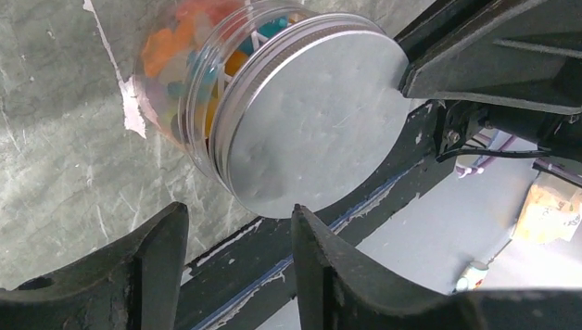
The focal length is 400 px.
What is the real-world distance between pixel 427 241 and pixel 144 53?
476 mm

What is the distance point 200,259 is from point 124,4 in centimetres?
16.9

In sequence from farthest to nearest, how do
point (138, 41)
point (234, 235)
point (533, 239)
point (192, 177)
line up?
point (533, 239) > point (234, 235) > point (192, 177) > point (138, 41)

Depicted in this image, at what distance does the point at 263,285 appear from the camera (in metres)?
0.325

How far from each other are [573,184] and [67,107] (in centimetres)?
79.5

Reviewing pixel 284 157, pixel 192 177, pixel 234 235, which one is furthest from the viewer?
pixel 234 235

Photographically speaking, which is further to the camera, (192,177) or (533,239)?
(533,239)

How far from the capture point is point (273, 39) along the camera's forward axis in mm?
128

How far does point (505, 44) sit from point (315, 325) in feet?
0.410

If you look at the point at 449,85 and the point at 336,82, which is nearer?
the point at 336,82

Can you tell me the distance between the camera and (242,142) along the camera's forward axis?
0.428 feet

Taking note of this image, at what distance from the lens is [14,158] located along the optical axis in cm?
16.0

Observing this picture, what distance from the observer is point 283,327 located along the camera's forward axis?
38.6 cm

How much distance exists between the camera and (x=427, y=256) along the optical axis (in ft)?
1.920

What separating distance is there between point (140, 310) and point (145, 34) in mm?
131

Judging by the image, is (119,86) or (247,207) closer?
(247,207)

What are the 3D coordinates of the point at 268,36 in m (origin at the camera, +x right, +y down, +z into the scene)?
(-0.008, -0.045, 0.140)

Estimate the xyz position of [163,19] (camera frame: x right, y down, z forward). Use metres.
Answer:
(-0.058, -0.066, 0.175)

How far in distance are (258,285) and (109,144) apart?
18.2cm

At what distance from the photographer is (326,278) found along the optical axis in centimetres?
8.2

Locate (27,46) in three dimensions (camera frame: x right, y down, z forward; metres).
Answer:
(-0.102, -0.046, 0.145)

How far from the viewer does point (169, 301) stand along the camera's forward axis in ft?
0.379

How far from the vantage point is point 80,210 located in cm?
19.2
